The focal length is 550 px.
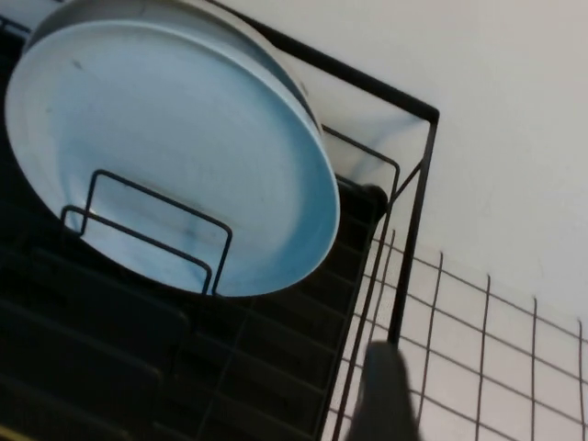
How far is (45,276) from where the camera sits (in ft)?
1.230

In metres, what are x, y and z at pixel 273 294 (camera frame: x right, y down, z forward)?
(-0.010, 0.053, 0.431)

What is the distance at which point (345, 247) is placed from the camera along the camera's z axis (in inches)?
18.92

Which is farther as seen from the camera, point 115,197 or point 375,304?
point 375,304

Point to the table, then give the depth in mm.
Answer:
(496, 349), 507 mm

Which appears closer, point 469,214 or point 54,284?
point 54,284

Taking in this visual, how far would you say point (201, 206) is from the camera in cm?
36.6

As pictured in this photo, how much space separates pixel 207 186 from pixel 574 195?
302mm

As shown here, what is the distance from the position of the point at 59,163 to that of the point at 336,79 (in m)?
0.213

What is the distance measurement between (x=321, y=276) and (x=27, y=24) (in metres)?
0.335

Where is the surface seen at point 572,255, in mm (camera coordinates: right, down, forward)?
(259, 27, 507)

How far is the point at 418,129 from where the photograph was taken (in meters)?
0.447

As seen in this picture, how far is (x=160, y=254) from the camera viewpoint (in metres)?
0.394

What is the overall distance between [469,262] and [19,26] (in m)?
0.466

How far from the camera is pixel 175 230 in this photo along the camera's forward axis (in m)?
0.379

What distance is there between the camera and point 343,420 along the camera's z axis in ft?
1.327

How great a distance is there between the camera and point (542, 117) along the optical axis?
40.8cm
